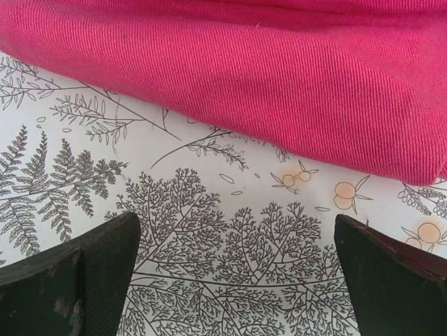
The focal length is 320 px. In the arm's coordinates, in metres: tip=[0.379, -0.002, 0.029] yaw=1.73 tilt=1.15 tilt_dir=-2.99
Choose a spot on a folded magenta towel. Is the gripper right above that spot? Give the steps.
Folded magenta towel: at (245, 74)
Going straight down, the gripper lands at: (235, 224)
Gap right in the picture ≈ 0.004 m
Gap up in the picture ≈ 0.070 m
Picture right, in the arm's axes = (cos(yaw), sin(yaw)) = (cos(1.73), sin(1.73)) = (-0.159, 0.987)
Picture up, in the arm's axes = (-sin(yaw), cos(yaw)) = (-0.987, -0.159)
Move = gap right · picture right + gap up · picture up = 0.004 · (-0.159, 0.987) + 0.070 · (-0.987, -0.159) = (-0.070, -0.007) m
Target = tip + move = (0.379, -0.002) + (-0.070, -0.007) = (0.309, -0.009) m
Length of the move = √((-0.070)² + (-0.007)²) = 0.070 m
Lined up (within 0.02 m)? 0.070 ≥ 0.02, so no
